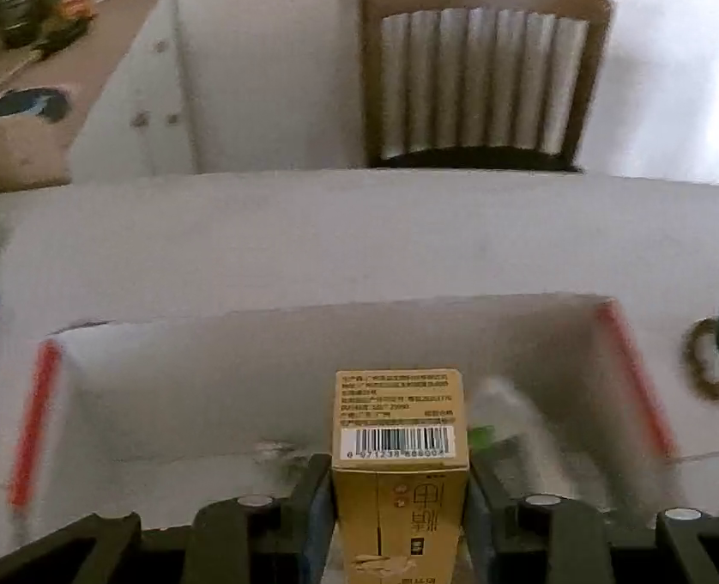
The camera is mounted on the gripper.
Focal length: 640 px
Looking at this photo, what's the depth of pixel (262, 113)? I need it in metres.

~1.209 metres

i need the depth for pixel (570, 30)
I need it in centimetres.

~104.9 centimetres

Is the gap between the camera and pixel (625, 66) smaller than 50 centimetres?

nope

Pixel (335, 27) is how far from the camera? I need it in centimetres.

~109.8 centimetres

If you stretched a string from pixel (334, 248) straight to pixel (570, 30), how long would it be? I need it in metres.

~0.812 metres

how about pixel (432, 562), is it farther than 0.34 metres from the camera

nope

